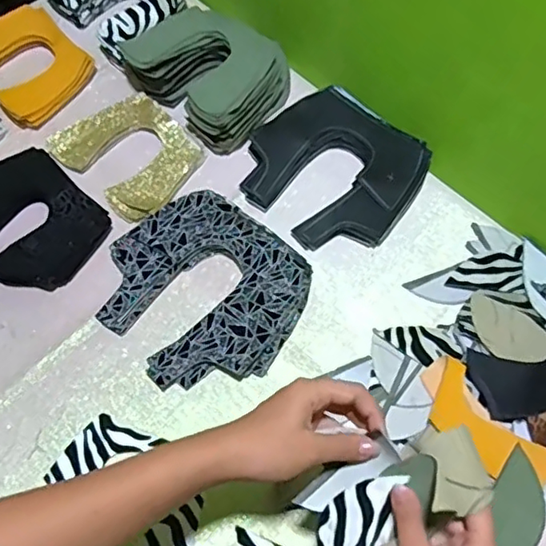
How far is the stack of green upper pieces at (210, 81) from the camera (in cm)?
71.8
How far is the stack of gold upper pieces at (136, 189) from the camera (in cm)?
68.3
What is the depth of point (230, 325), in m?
0.588
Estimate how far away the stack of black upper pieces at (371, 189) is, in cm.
68.0
